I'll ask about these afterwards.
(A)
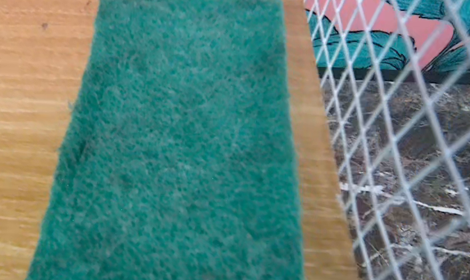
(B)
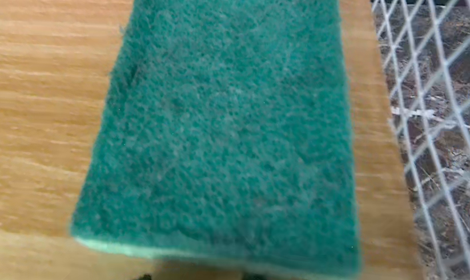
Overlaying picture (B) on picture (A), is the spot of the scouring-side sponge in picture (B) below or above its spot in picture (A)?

above

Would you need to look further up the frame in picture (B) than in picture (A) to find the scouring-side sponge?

yes

